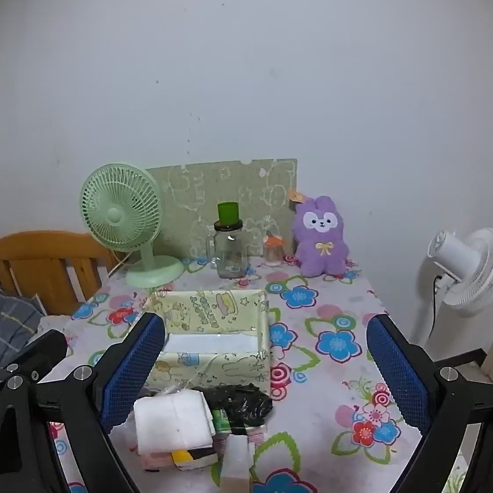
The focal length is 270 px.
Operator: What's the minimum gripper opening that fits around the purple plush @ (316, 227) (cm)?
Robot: Around 11.9 cm across.
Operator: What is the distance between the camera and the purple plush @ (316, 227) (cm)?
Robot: The purple plush @ (316, 227) sits about 67.1 cm away.
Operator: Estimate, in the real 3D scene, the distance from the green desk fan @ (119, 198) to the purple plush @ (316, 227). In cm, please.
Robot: Estimated: 47.4 cm.
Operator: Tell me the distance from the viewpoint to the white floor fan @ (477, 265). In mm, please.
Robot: It's 599 mm away.
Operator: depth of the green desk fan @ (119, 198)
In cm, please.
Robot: Roughly 51.9 cm from the viewpoint.
